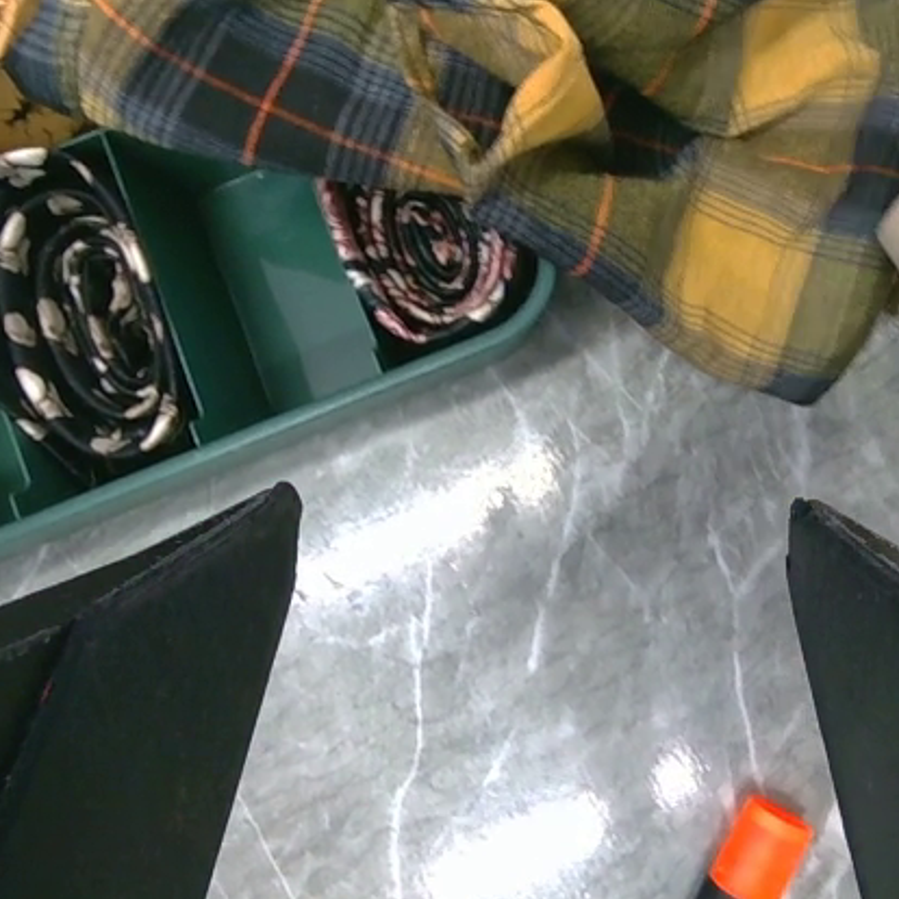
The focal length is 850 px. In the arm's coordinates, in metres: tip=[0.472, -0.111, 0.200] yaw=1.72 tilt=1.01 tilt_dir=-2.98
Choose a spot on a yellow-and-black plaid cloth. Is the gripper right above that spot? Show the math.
Yellow-and-black plaid cloth: at (687, 87)
Spot straight below the gripper: (569, 520)
Offset right in the picture ≈ 0.038 m
Offset up in the picture ≈ 0.136 m
Picture right, in the arm's axes = (cos(yaw), sin(yaw)) = (cos(1.72), sin(1.72)) = (-0.149, 0.989)
Picture up, in the arm's axes = (-sin(yaw), cos(yaw)) = (-0.989, -0.149)
Move = offset right * picture right + offset up * picture up = 0.038 * (-0.149, 0.989) + 0.136 * (-0.989, -0.149) = (-0.140, 0.017) m
Target = tip + move = (0.472, -0.111) + (-0.140, 0.017) = (0.332, -0.094) m
Distance to move = sqrt((-0.140)^2 + 0.017^2) = 0.141 m
Lined up (within 0.02 m)? 0.141 >= 0.02, so no
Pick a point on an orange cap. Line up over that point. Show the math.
Orange cap: at (767, 841)
Spot straight below the gripper: (569, 520)
Offset right in the picture ≈ 0.073 m
Offset up in the picture ≈ -0.114 m
Picture right, in the arm's axes = (cos(yaw), sin(yaw)) = (cos(1.72), sin(1.72)) = (-0.149, 0.989)
Picture up, in the arm's axes = (-sin(yaw), cos(yaw)) = (-0.989, -0.149)
Move = offset right * picture right + offset up * picture up = 0.073 * (-0.149, 0.989) + (-0.114) * (-0.989, -0.149) = (0.102, 0.089) m
Target = tip + move = (0.472, -0.111) + (0.102, 0.089) = (0.574, -0.022) m
Distance to move = sqrt(0.102^2 + 0.089^2) = 0.135 m
Already lined up (within 0.02 m)? 0.135 >= 0.02, so no
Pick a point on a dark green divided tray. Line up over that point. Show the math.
Dark green divided tray: at (281, 348)
Spot straight below the gripper: (569, 520)
Offset right in the picture ≈ -0.115 m
Offset up in the picture ≈ 0.065 m
Picture right, in the arm's axes = (cos(yaw), sin(yaw)) = (cos(1.72), sin(1.72)) = (-0.149, 0.989)
Picture up, in the arm's axes = (-sin(yaw), cos(yaw)) = (-0.989, -0.149)
Move = offset right * picture right + offset up * picture up = -0.115 * (-0.149, 0.989) + 0.065 * (-0.989, -0.149) = (-0.047, -0.123) m
Target = tip + move = (0.472, -0.111) + (-0.047, -0.123) = (0.425, -0.234) m
Distance to move = sqrt((-0.047)^2 + (-0.123)^2) = 0.132 m
Already lined up (within 0.02 m)? 0.132 >= 0.02, so no
